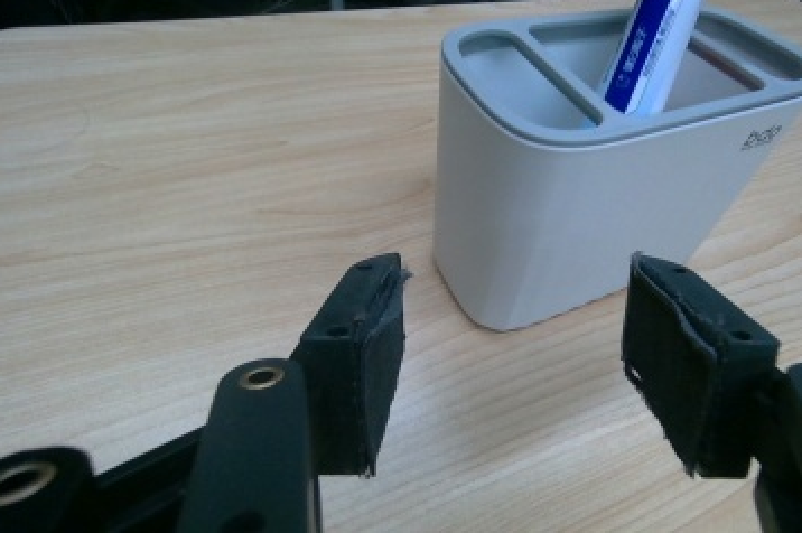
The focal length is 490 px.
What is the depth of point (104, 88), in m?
0.314
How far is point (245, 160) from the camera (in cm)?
28.6
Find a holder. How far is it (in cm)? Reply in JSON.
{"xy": [599, 186], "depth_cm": 16.5}
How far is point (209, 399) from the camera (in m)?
0.193
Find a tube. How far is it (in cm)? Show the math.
Pixel: (648, 48)
Edge pixels: (623, 40), (680, 61)
Size in the image = sqrt((680 - 623)^2 + (61 - 40)^2) = 61 px
Physical size: about 2.3 cm
Depth = focal length * physical size / size in the image = 490 * 2.3 / 61 = 18.5 cm
